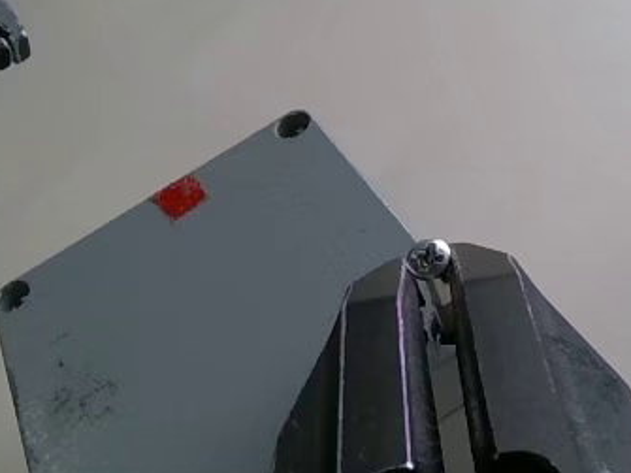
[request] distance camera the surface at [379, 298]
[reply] From where the picture was taken, the surface at [379, 298] is about 9.3 cm away.
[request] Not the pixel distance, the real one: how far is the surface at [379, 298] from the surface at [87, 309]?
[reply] distance from the surface at [379, 298] to the surface at [87, 309] is roughly 6.8 cm
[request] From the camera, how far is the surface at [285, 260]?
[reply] The surface at [285, 260] is at a depth of 13.1 cm.
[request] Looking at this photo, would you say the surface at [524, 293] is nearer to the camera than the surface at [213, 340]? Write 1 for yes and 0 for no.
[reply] 1
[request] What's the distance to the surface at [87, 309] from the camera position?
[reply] The surface at [87, 309] lies at roughly 13.9 cm from the camera.
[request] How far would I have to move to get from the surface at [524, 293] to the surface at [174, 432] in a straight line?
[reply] The vector from the surface at [524, 293] to the surface at [174, 432] has a length of 6.4 cm.
